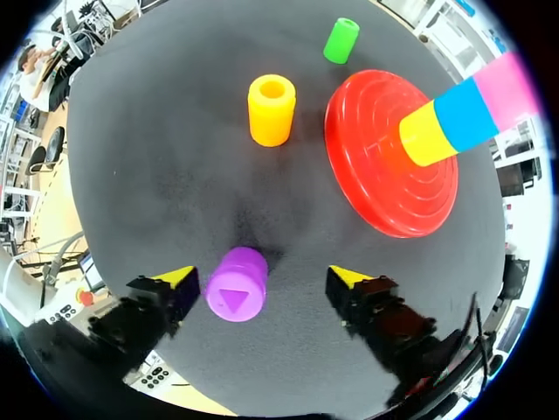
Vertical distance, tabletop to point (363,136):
2.3 cm
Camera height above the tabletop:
13.6 cm
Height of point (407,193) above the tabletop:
2.4 cm
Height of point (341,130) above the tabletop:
2.2 cm
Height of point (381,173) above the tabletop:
2.3 cm
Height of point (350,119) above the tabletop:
2.2 cm
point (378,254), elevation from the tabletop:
0.0 cm
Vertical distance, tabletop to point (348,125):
2.2 cm
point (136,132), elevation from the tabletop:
0.0 cm
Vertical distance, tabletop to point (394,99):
2.3 cm
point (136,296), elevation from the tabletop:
7.6 cm
